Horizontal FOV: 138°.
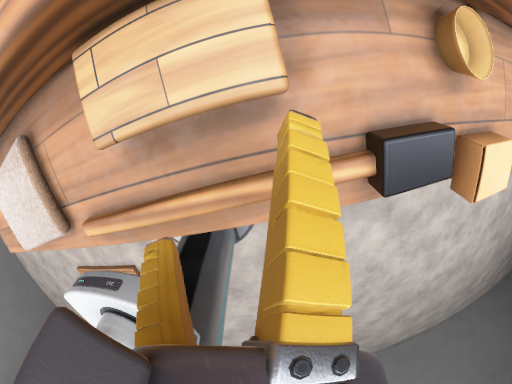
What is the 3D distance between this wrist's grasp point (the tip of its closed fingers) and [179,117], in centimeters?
12.4

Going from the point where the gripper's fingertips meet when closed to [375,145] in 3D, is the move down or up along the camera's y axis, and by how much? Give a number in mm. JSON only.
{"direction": "up", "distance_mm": 79}

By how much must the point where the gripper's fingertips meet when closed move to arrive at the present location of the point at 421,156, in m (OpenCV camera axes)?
(0.199, -0.068, 0.060)

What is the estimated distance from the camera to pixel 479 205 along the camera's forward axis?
127.3 cm

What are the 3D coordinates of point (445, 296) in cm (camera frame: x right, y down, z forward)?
(277.3, 152.9, 194.9)

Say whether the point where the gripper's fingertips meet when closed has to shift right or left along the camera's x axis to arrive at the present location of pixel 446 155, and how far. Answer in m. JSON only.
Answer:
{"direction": "right", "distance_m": 0.250}

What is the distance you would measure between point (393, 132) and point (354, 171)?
0.229 ft

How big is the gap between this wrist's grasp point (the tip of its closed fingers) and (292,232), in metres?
0.092

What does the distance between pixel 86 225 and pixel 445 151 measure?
54.6 cm

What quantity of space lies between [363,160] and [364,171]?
14mm

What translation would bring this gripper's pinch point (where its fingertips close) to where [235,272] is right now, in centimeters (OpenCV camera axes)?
(-15.4, 58.2, 138.0)

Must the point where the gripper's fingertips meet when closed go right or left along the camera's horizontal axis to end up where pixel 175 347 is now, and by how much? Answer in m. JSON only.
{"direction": "left", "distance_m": 0.016}

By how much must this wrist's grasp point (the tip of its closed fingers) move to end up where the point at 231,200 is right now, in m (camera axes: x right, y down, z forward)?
(-0.028, -0.015, 0.109)

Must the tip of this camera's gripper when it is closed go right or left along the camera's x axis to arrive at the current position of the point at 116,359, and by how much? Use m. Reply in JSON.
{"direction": "left", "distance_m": 0.024}

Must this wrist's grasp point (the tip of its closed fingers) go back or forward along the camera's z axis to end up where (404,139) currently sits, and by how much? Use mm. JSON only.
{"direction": "forward", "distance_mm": 53}

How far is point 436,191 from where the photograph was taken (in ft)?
3.974

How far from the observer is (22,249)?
14.75 inches

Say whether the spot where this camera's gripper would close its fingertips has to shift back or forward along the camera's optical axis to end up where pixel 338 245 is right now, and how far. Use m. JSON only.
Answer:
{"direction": "back", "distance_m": 0.089}

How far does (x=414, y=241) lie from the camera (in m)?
1.418

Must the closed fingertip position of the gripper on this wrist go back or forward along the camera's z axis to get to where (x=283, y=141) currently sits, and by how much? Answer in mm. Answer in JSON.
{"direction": "back", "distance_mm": 56}
